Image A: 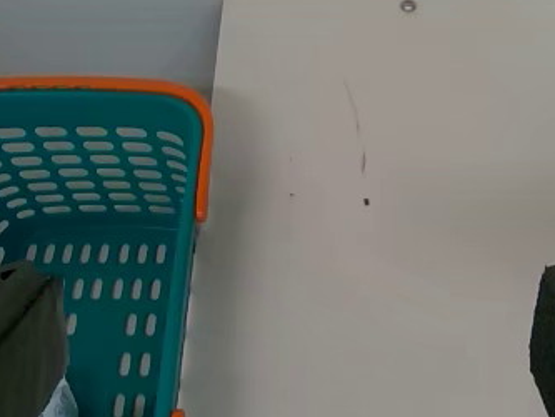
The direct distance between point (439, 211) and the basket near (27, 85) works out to thirteen inches.
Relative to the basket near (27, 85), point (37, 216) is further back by five inches.
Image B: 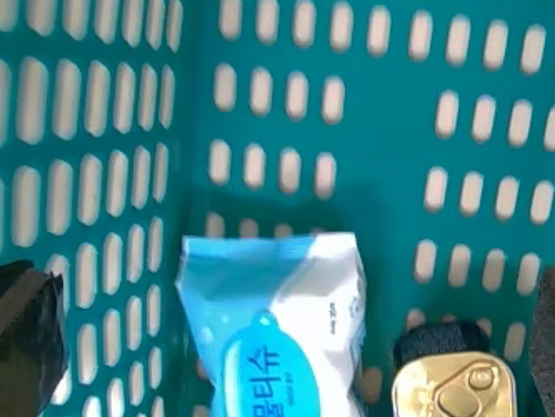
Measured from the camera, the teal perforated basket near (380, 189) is thirteen inches away.
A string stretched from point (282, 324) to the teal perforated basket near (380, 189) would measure three inches.
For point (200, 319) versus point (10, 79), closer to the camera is point (10, 79).
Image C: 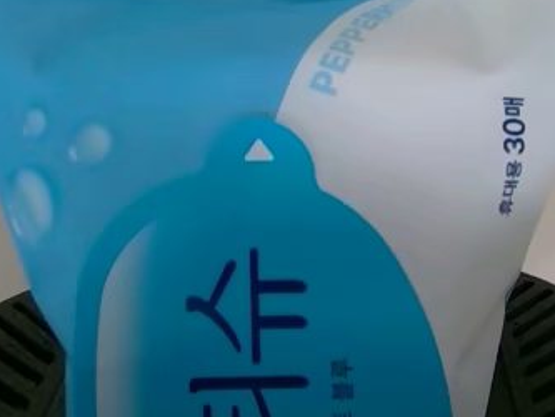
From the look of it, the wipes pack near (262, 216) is three inches from the camera.
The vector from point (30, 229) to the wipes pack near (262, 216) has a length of one inch.
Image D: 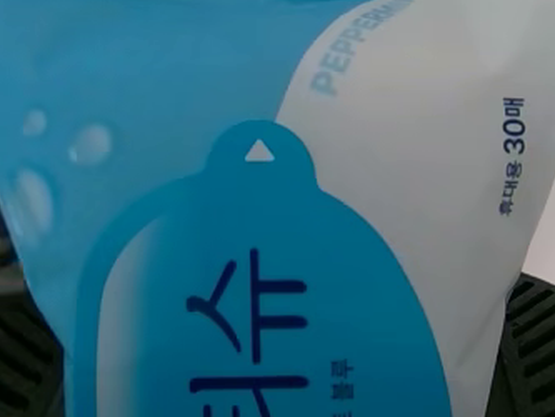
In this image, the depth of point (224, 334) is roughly three inches.
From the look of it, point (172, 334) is three inches from the camera.
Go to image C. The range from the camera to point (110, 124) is three inches.
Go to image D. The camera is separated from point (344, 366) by three inches.
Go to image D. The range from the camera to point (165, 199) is three inches.
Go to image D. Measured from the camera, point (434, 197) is three inches away.
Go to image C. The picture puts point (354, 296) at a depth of three inches.
